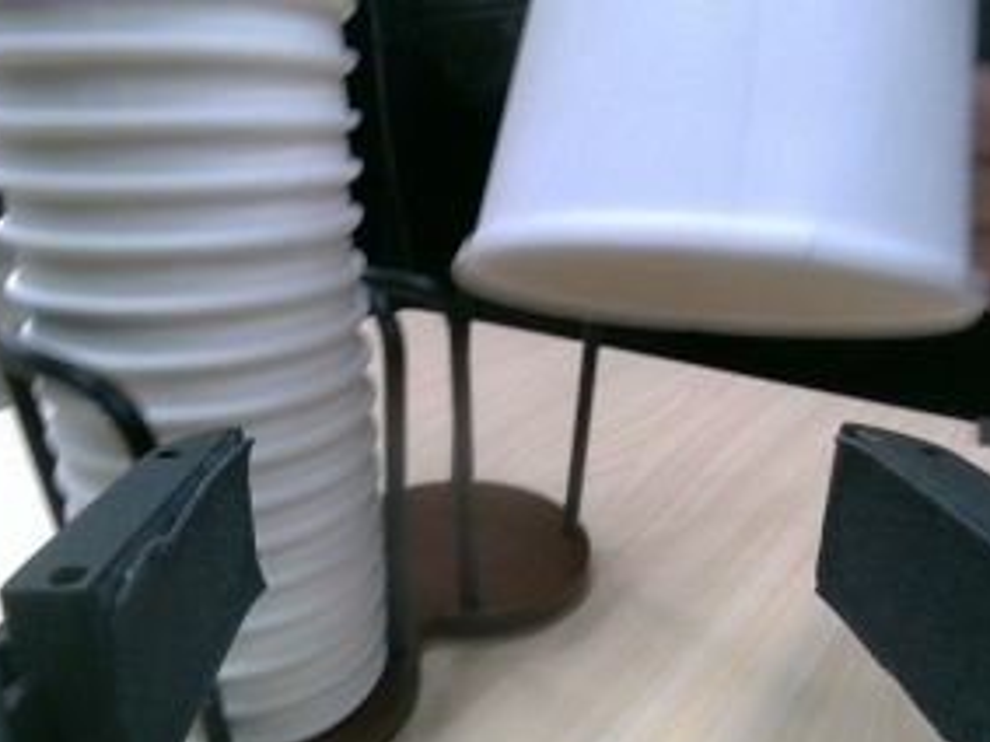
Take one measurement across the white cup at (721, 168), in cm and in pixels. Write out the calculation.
Actual span ≈ 6.9 cm
Edges: (495, 168), (967, 168)
Span in the image = 967 - 495 = 472 px
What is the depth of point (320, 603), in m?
0.206
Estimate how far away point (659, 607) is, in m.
0.297
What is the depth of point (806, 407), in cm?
50.0
